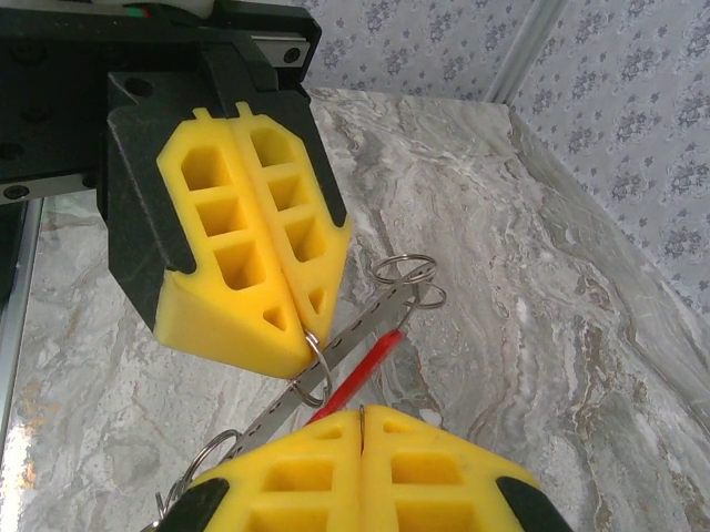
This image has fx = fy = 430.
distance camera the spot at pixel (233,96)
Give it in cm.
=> around 10.6 centimetres
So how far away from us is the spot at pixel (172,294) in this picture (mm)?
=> around 92 millimetres
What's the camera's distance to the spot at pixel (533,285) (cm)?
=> around 49.7 centimetres
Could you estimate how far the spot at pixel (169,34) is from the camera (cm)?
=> around 10.5 centimetres
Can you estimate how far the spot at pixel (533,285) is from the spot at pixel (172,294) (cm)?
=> around 47.3 centimetres
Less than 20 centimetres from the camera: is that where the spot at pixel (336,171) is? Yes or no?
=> no
